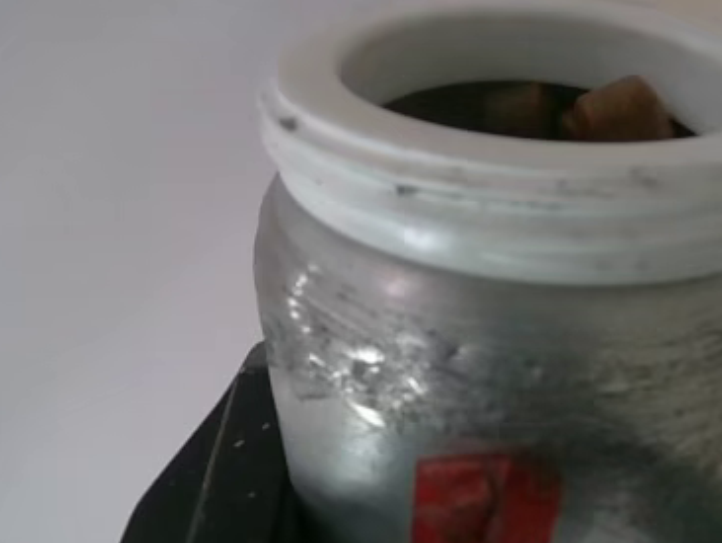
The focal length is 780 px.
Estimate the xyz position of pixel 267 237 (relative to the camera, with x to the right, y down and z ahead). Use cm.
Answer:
(-0.7, -0.3, 6.2)

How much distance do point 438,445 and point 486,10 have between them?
38mm

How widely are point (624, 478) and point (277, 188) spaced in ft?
0.111

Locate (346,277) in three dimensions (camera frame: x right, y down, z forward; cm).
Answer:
(-0.1, 0.0, 5.6)

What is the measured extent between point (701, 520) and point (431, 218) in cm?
3.1

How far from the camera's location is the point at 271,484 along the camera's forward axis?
0.211ft

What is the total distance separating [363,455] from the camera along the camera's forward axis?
0.188 ft

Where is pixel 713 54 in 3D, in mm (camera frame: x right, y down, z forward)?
(29, -18, 63)

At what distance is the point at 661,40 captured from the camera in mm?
66

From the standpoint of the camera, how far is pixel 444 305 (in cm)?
5.3

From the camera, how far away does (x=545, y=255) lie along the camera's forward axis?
51 mm

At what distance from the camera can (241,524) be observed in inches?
2.41

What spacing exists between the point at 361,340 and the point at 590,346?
0.016 metres

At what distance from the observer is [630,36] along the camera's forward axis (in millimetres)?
66

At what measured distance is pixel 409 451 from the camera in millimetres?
55

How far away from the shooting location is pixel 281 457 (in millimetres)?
67
